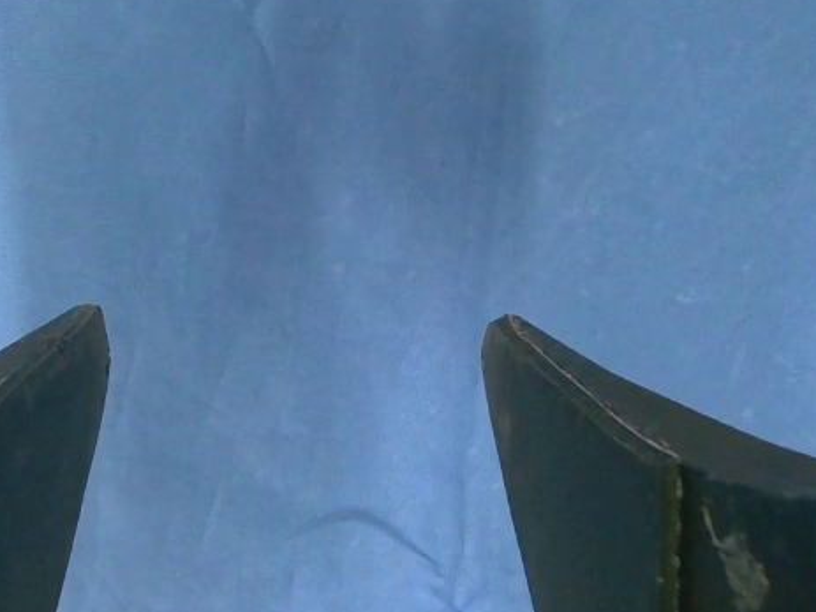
Say whether the blue cloth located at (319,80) is less than 190 mm from the pincer tips.
a. Yes
b. No
-> a
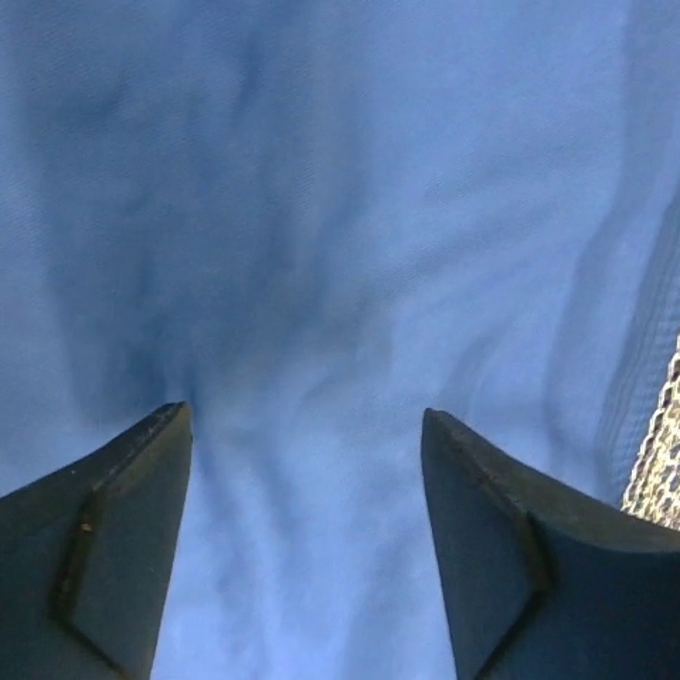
Say whether the blue cloth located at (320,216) is less than 26 mm from the pincer tips.
a. Yes
b. No
-> b
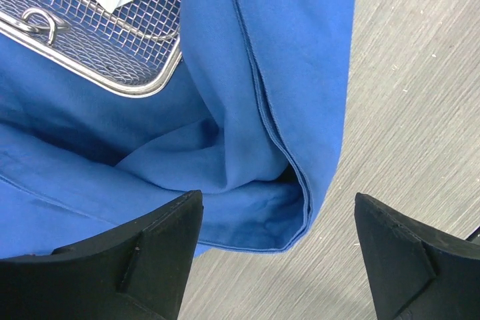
Say whether the blue cloth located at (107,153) is less than 300 mm from the pincer tips.
a. No
b. Yes
-> b
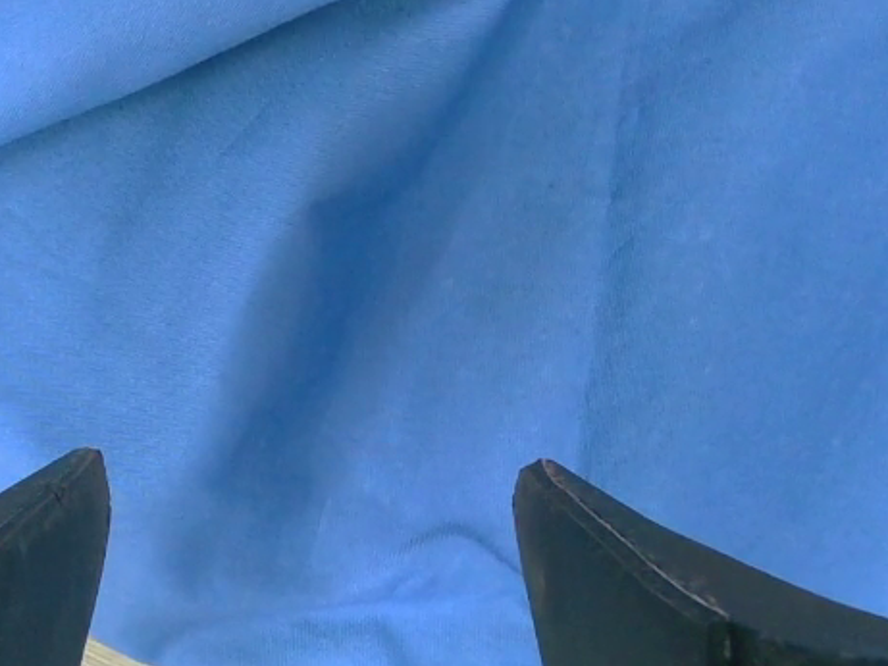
Say whether the blue cloth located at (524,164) is less than 300 mm from the pincer tips.
a. Yes
b. No
-> a
